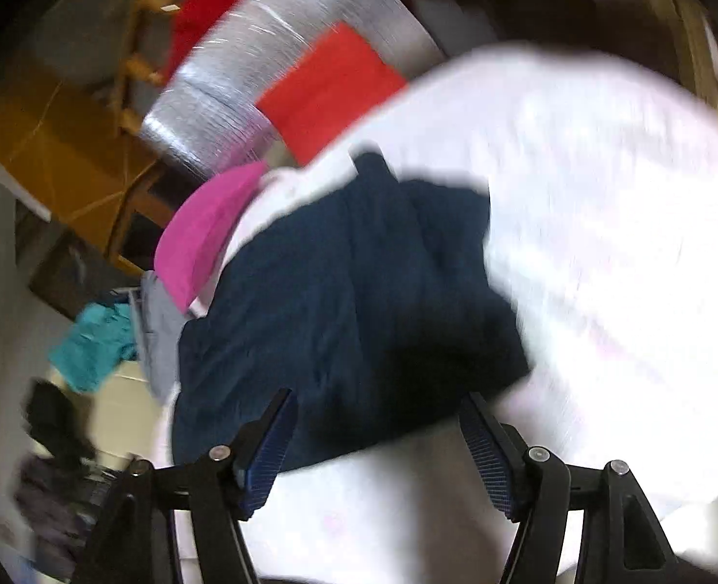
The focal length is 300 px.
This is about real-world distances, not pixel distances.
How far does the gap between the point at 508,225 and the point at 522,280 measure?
62 mm

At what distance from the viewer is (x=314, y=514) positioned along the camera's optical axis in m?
0.192

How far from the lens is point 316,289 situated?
0.889 feet

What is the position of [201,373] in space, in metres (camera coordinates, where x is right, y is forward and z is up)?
(-0.204, 0.336, -0.100)

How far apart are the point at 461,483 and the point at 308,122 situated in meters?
0.891

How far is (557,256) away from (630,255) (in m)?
0.058

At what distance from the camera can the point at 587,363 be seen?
131 millimetres

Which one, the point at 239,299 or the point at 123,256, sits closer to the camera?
the point at 239,299

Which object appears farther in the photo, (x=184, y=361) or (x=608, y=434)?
(x=184, y=361)

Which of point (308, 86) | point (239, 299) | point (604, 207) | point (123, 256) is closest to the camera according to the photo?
point (604, 207)

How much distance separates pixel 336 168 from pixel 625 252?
535mm

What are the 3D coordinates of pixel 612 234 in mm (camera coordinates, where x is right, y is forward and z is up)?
(180, 154, 46)

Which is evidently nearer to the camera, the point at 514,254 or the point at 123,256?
the point at 514,254

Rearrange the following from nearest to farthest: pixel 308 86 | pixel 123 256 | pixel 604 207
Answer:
pixel 604 207 → pixel 308 86 → pixel 123 256

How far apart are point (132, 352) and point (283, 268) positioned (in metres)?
0.770

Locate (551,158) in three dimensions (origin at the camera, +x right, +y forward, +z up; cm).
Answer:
(18.5, 22.8, 13.6)

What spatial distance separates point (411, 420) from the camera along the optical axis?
17.1cm

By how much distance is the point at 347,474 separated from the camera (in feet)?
0.640

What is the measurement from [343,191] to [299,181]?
43.5 centimetres

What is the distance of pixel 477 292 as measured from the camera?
17.9cm

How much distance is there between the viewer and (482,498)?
0.128m

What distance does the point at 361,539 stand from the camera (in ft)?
0.511

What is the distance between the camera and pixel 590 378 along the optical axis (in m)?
0.126
